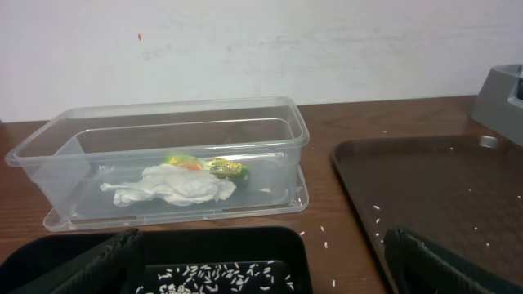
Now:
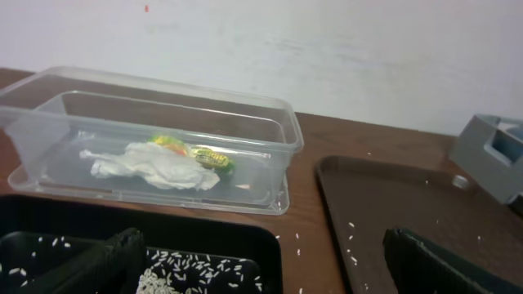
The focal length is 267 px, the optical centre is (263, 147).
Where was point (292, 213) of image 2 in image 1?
[314, 207]
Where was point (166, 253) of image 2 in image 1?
[195, 267]
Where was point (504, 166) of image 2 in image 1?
out of view
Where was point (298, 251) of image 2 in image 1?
[325, 243]
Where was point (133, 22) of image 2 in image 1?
[130, 53]
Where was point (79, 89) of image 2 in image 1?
[91, 127]
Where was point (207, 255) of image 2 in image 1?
[236, 262]
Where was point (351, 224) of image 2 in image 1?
[377, 207]
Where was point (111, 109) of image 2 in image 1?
[123, 140]
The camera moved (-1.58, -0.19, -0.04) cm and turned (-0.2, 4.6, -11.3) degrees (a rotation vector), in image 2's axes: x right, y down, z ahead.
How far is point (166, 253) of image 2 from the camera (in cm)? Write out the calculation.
Same point in image 1: (195, 267)
Lens distortion: small
Without the rotation = (195, 267) rotated by (0.2, -4.6, 11.3) degrees = (149, 251)
Shift in x = 149 - 166 = -17 px
Pixels from centre = 149 - 263 = -114 px
Depth = (focal length * move right - pixels from centre * move ahead) / shift = (267 * (-1.58) - (-114) * (-0.04)) / (-17) = (-421.86 - 4.56) / (-17) = -426.42 / (-17) = 25.1 cm
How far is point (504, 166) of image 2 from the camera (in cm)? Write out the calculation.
Same point in image 1: out of view, so can't triangulate
Depth: about 45.1 cm
